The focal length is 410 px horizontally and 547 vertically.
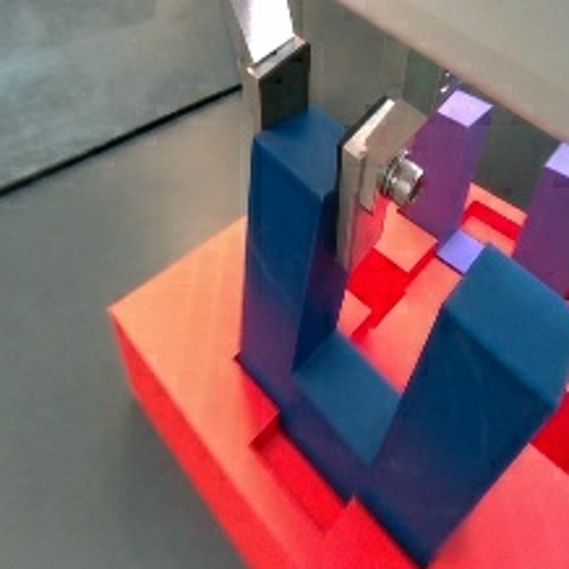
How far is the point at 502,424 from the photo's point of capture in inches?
3.90

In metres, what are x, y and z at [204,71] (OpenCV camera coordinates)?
(-0.091, -0.183, 0.471)

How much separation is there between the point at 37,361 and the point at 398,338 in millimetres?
219

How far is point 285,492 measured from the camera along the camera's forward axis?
0.509ft

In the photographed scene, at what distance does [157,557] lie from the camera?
192mm

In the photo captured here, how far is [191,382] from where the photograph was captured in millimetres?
184

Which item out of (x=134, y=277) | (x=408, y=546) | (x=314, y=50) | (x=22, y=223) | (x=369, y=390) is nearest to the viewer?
(x=408, y=546)

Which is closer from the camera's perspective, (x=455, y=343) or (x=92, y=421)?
(x=455, y=343)

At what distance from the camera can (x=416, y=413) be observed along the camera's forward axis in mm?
121

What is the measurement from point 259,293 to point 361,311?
0.07 m

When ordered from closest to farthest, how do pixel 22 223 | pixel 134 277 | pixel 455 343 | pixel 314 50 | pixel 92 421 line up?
pixel 455 343, pixel 92 421, pixel 134 277, pixel 22 223, pixel 314 50

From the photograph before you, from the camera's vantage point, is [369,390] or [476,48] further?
[369,390]

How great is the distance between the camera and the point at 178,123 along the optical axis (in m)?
0.44

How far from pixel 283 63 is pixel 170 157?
0.979 feet

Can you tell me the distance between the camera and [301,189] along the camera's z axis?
4.93 inches

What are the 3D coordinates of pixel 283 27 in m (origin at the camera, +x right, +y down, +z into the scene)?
(0.000, -0.063, 0.134)

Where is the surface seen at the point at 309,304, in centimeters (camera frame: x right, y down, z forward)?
(0.9, 0.5, 14.6)

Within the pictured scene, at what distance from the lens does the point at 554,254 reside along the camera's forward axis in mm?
202

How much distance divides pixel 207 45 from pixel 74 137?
0.18m

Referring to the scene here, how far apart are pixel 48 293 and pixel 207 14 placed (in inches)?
12.64

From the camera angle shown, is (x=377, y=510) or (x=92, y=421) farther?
(x=92, y=421)

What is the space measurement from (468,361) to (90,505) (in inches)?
7.54

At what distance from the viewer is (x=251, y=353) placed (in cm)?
17.6
